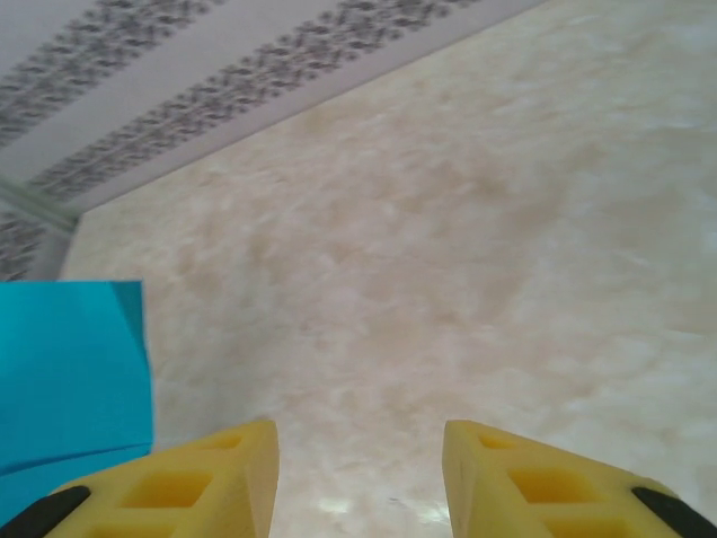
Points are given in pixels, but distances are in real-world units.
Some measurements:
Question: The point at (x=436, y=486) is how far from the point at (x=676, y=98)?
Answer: about 37.3 cm

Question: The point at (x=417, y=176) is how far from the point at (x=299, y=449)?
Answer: about 29.5 cm

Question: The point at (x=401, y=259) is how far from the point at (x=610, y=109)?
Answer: about 23.0 cm

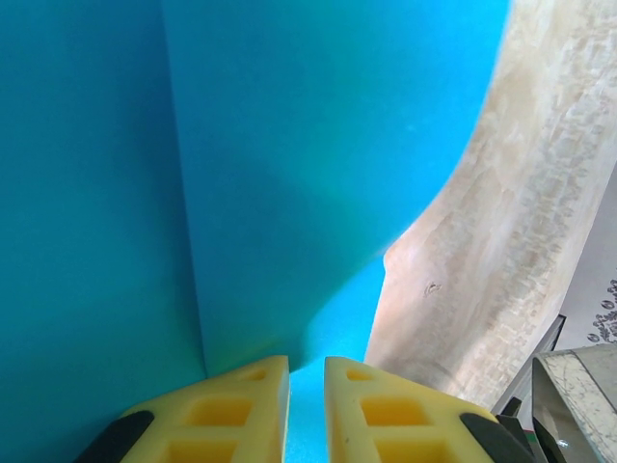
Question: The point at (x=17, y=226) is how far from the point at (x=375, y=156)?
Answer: about 7.2 cm

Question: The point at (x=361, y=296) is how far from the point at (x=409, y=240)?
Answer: about 2.8 cm

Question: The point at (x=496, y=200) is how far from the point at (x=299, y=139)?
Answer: about 13.1 cm

